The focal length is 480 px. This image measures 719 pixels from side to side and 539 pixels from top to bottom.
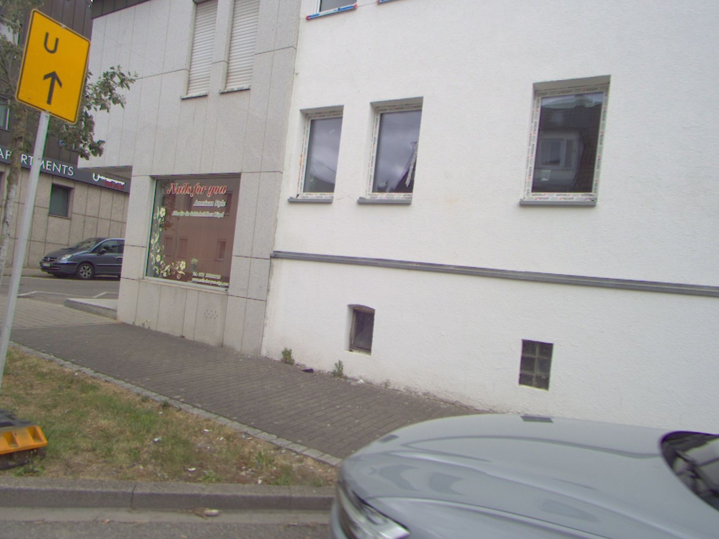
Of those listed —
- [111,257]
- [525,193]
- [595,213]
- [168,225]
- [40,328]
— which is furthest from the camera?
[111,257]

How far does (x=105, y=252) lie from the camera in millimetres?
18699

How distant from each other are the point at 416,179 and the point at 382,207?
1.97 ft

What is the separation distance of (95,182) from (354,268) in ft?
64.8

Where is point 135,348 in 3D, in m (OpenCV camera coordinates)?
(-3.41, 1.16, 7.16)

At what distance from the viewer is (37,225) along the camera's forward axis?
65.6ft

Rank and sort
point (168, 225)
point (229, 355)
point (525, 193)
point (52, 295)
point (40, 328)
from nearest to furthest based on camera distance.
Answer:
point (525, 193) → point (229, 355) → point (40, 328) → point (168, 225) → point (52, 295)

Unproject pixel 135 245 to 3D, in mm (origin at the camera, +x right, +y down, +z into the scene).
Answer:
(-4347, -436, 9178)

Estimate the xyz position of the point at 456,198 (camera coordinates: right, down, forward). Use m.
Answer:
(1.21, -0.86, 6.15)

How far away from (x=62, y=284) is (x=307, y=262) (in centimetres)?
1264

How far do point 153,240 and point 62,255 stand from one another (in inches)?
442

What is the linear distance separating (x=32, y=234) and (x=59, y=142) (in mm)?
17767

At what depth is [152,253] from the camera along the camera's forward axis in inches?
361

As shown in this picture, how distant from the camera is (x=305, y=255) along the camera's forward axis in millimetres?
7153

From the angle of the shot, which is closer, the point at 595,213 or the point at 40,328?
the point at 595,213

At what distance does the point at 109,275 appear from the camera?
1899cm

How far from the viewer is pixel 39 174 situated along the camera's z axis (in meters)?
20.0

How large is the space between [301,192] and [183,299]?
2.87 metres

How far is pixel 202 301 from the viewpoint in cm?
811

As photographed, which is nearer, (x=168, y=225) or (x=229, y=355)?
(x=229, y=355)

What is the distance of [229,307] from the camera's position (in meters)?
7.78

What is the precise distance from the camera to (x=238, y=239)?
7.78 meters

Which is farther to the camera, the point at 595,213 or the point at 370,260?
the point at 370,260
